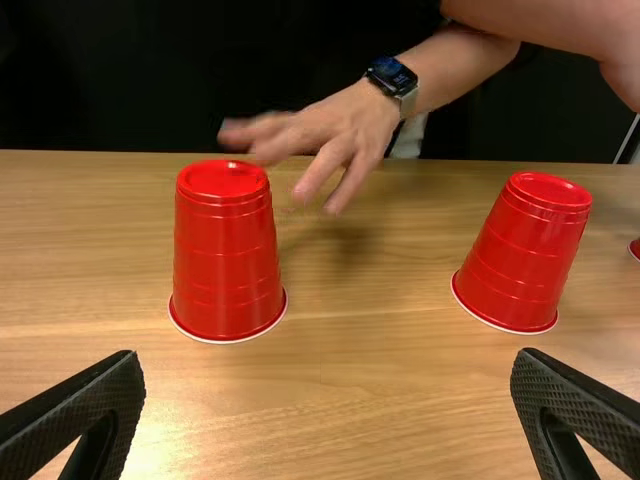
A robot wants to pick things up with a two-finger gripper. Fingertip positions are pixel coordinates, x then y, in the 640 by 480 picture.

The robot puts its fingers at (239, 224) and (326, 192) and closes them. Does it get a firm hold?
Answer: No

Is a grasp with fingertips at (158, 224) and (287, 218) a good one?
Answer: Yes

